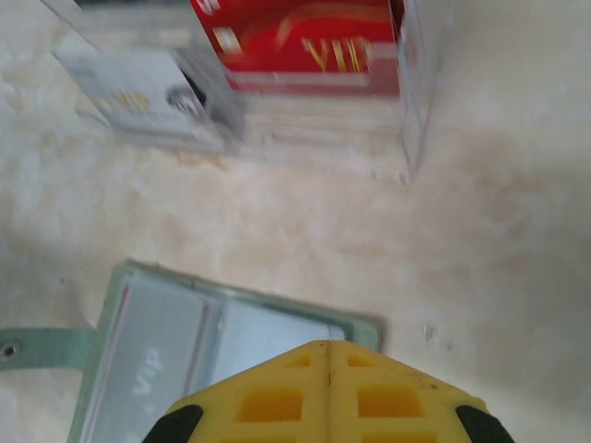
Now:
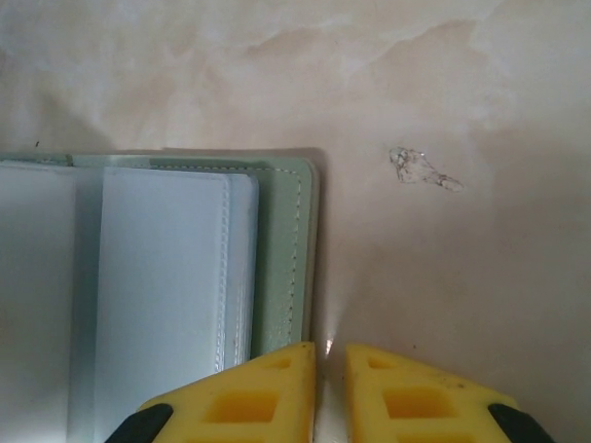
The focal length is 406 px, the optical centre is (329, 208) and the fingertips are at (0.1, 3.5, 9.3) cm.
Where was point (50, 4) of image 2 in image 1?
[190, 174]
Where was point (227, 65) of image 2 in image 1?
[325, 253]
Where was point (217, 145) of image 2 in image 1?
[312, 300]
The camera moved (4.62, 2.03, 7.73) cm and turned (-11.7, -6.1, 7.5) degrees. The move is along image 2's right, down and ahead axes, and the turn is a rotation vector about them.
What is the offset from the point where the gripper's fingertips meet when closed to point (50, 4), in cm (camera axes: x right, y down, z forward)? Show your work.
In image 1: (190, 174)
Lens distortion: small
Without the rotation = (190, 174) rotated by (11.7, 6.1, -7.5) degrees = (224, 107)
Disparity in x = 224 − 50 = 174 px
Pixels from centre = 224 − 329 = -105 px
Depth = (focal length × move right − pixels from centre × move ahead) ÷ disparity = (406 × 4.62 − (-105) × 7.73) ÷ 174 = (1875.72 − (-811.65)) ÷ 174 = 2687.37 ÷ 174 = 15.4 cm
Right of the camera ≈ -10.7 cm
Down from the camera ≈ -7.8 cm
Offset = (right, down, depth) − fingertips = (-10.7, -7.8, 15.4) − (0.1, 3.5, 9.3) = (-10.8, -11.3, 6.1) cm
Would the fingertips close on that exact spot? no
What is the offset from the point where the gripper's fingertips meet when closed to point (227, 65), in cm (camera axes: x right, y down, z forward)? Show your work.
In image 1: (325, 253)
Lens distortion: small
Without the rotation = (325, 253) rotated by (11.7, 6.1, -7.5) degrees = (369, 167)
Disparity in x = 369 − 227 = 142 px
Pixels from centre = 369 − 329 = 40 px
Depth = (focal length × move right − pixels from centre × move ahead) ÷ disparity = (406 × 4.62 − 40 × 7.73) ÷ 142 = (1875.72 − 309.2) ÷ 142 = 1566.52 ÷ 142 = 11.0 cm
Right of the camera = (x − centre x) × depth ÷ focal length = (227 − 329) × 11.0 ÷ 406 = -2.8 cm
Down from the camera = (y − centre y) × depth ÷ focal length = (65 − 208) × 11.0 ÷ 406 = -3.9 cm
Offset = (right, down, depth) − fingertips = (-2.8, -3.9, 11.0) − (0.1, 3.5, 9.3) = (-2.9, -7.4, 1.7) cm
Would the fingertips close on that exact spot? no
